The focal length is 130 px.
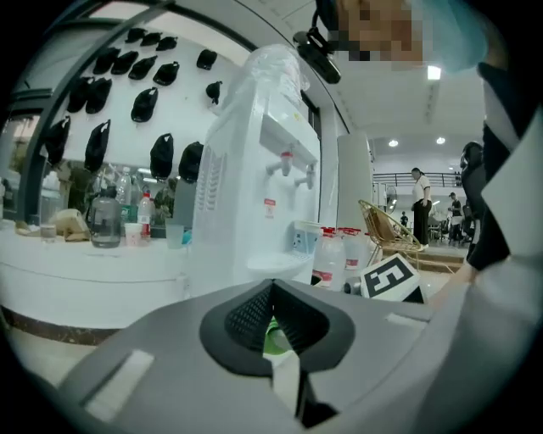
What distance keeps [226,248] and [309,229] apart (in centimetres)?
19.0

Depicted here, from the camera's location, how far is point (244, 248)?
0.200m

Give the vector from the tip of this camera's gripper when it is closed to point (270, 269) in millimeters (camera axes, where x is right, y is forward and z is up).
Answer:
(-13, 110, -40)

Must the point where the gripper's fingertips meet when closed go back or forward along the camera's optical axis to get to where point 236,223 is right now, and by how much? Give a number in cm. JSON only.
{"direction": "forward", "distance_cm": 7.9}

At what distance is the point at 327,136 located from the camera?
1755 mm

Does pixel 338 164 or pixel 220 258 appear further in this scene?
pixel 338 164

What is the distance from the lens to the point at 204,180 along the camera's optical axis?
322 mm

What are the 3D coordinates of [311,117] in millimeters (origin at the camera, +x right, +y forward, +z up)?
(680, 1862, 1762)

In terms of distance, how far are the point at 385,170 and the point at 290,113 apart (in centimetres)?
781.0

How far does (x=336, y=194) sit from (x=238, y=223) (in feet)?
5.720

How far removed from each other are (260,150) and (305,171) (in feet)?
0.586

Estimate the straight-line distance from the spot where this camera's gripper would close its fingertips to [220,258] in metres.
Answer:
0.153

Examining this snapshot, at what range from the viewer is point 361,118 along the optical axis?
220.7 cm

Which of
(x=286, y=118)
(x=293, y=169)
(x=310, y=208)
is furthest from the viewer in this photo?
(x=310, y=208)

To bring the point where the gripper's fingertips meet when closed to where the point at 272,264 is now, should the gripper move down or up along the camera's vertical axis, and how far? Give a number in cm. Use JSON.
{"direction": "down", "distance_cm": 3.7}

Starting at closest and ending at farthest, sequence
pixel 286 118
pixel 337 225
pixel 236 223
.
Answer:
pixel 236 223
pixel 286 118
pixel 337 225

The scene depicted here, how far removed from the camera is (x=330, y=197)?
168.3 centimetres

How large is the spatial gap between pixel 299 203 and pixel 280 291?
29.5 centimetres

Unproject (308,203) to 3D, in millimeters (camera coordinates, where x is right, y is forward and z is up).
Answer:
(108, 382, 42)

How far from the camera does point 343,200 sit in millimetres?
1567

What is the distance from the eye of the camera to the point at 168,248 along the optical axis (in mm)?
440

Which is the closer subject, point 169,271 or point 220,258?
point 220,258

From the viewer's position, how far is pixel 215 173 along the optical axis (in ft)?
0.875

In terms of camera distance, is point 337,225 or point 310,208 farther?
point 337,225

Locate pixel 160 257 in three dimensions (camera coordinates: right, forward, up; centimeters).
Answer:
(-41.6, 37.6, -14.8)

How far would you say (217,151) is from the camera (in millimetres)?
270

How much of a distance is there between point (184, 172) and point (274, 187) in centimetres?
66.1
